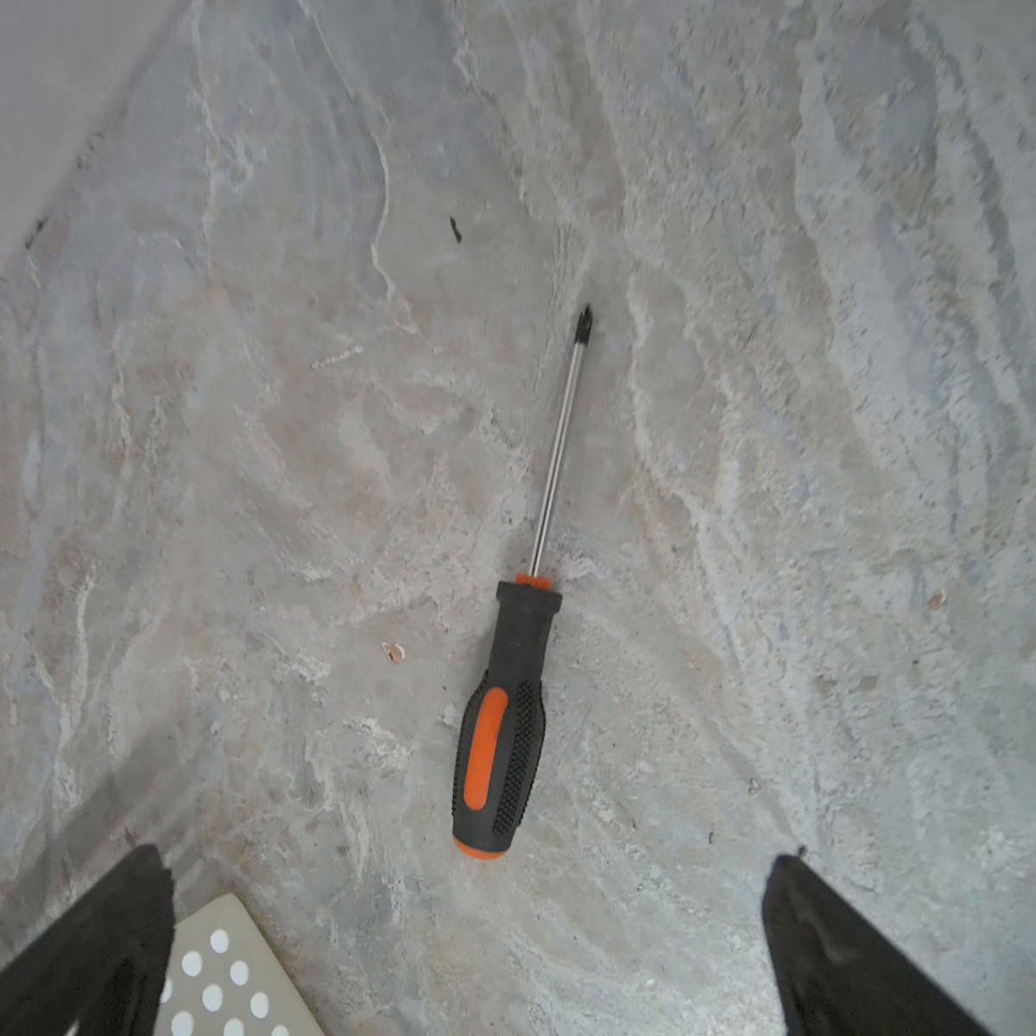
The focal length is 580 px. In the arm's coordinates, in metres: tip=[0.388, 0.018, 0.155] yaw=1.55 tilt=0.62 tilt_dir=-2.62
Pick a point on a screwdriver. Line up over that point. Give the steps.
Screwdriver: at (503, 724)
Going straight down, the gripper lands at: (611, 698)
Gap right in the picture ≈ -0.036 m
Gap up in the picture ≈ -0.007 m
Picture right, in the arm's axes = (cos(yaw), sin(yaw)) = (cos(1.55), sin(1.55)) = (0.021, 1.000)
Picture up, in the arm's axes = (-sin(yaw), cos(yaw)) = (-1.000, 0.021)
Move = gap right * picture right + gap up * picture up = -0.036 * (0.021, 1.000) + (-0.007) * (-1.000, 0.021) = (0.006, -0.036) m
New position = tip + move = (0.388, 0.018) + (0.006, -0.036) = (0.394, -0.018) m
Distance to move = sqrt(0.006^2 + (-0.036)^2) = 0.036 m
Already lined up (within 0.02 m)? 0.036 >= 0.02, so no
